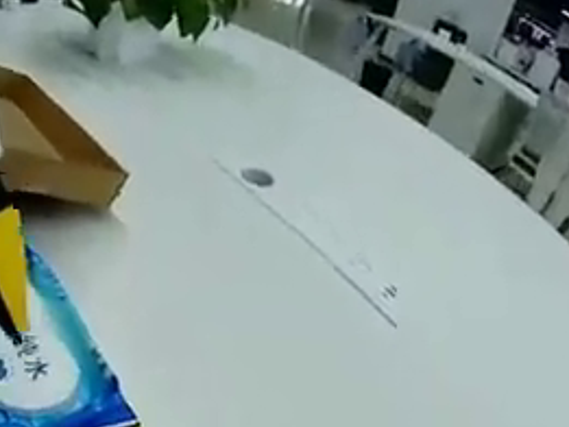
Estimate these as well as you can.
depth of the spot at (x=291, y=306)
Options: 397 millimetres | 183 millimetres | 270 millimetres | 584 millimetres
397 millimetres
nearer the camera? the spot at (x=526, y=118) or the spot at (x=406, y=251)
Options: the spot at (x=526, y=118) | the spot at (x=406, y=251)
the spot at (x=406, y=251)
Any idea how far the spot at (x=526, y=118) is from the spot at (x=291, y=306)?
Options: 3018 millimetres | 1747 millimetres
3018 millimetres
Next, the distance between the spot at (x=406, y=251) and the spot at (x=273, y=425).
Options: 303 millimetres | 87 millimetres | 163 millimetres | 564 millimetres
303 millimetres
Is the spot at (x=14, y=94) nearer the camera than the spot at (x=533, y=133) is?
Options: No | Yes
Yes
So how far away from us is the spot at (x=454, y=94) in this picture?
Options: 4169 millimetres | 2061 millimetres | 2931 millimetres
2931 millimetres
